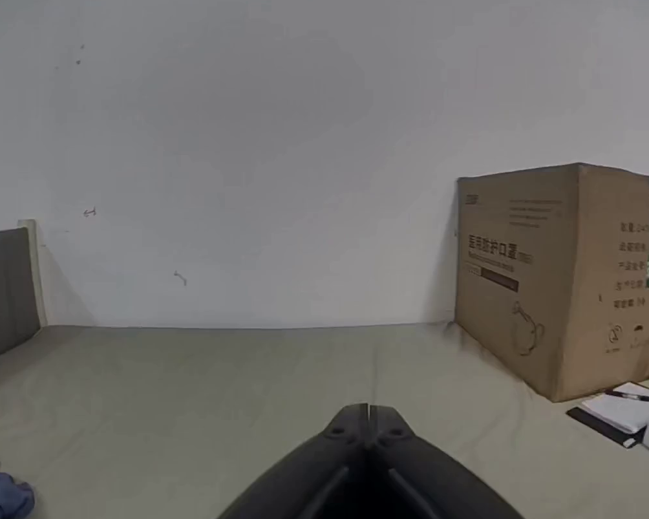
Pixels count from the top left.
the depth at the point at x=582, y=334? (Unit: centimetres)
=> 60.9 cm
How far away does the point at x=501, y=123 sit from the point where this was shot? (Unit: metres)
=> 1.139 m
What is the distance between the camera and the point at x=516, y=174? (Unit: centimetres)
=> 80.0 cm
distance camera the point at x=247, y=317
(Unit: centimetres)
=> 117.7 cm
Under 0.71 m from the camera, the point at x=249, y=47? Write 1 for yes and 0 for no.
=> 0
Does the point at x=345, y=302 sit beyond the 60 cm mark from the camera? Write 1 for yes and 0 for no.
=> 1
